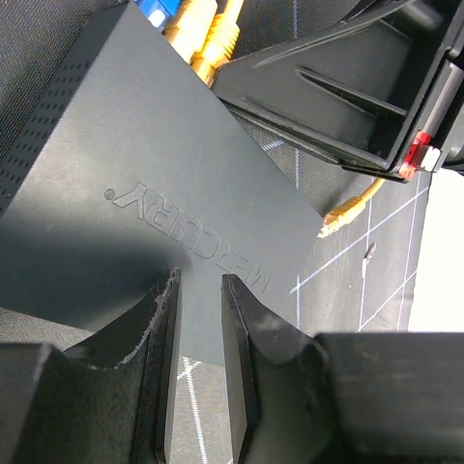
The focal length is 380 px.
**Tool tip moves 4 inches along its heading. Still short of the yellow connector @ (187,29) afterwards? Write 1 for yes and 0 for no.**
0

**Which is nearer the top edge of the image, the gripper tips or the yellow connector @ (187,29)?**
the yellow connector @ (187,29)

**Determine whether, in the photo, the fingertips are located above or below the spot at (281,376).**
above

